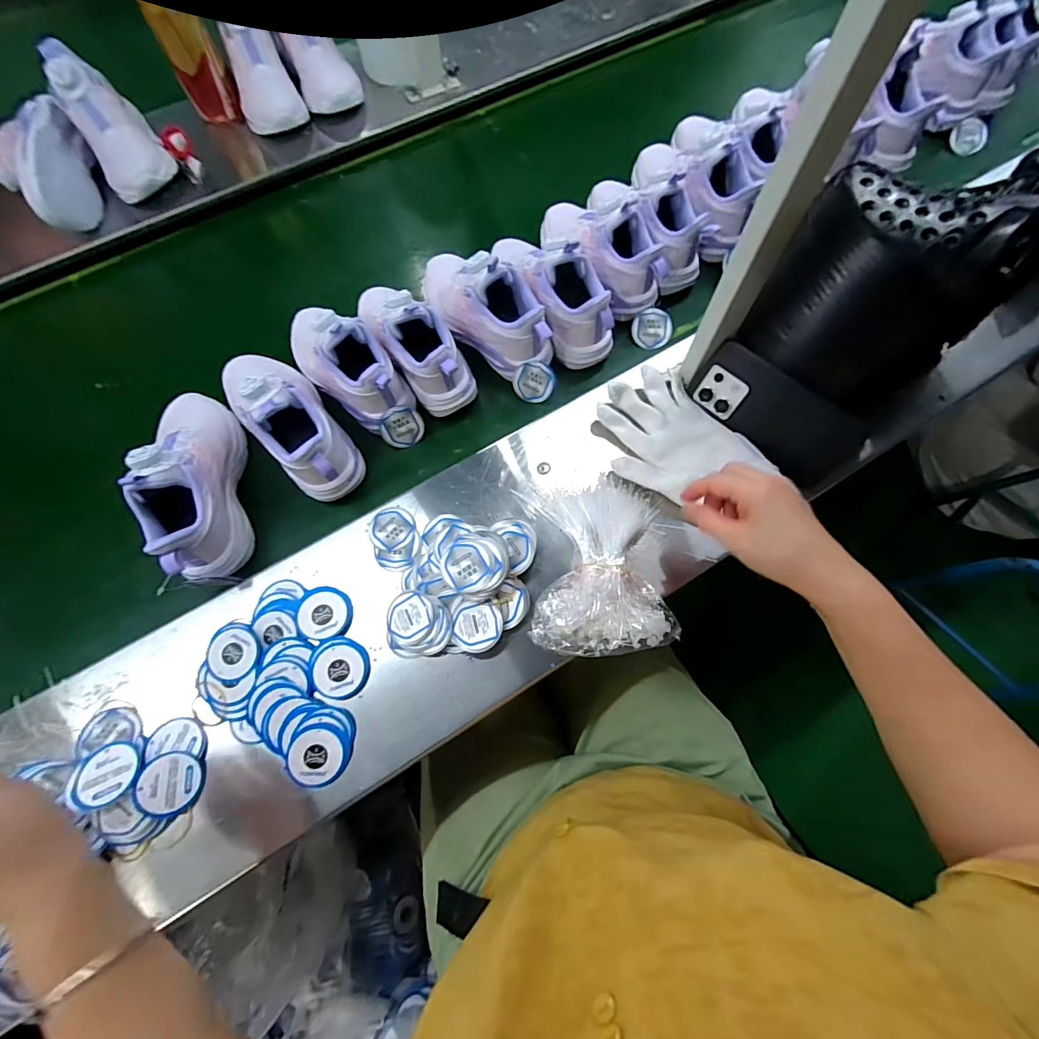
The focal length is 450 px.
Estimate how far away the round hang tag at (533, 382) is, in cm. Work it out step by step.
Opposite edges: (511, 382), (556, 382)
Actual size across the view ≈ 5.3 cm
Apparent size = 556 - 511 = 45 px
Distance from the camera = focal length · actual size / apparent size = 450 · 5.3 / 45 = 53.0 cm
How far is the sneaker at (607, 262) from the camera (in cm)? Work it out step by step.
Opposite edges: (553, 205), (655, 304)
Actual size across the view ≈ 17.7 cm
Apparent size = √((655 - 553)² + (304 - 205)²) = 142 px
Distance from the camera = focal length · actual size / apparent size = 450 · 17.7 / 142 = 56.1 cm
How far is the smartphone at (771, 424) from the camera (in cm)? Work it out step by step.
Opposite edges: (709, 365), (852, 460)
Actual size across the view ≈ 17.9 cm
Apparent size = √((852 - 709)² + (460 - 365)²) = 172 px
Distance from the camera = focal length · actual size / apparent size = 450 · 17.9 / 172 = 46.8 cm
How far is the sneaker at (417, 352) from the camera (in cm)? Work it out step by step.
Opposite edges: (375, 287), (462, 408)
Actual size across the view ≈ 17.1 cm
Apparent size = √((462 - 375)² + (408 - 287)²) = 149 px
Distance from the camera = focal length · actual size / apparent size = 450 · 17.1 / 149 = 51.6 cm
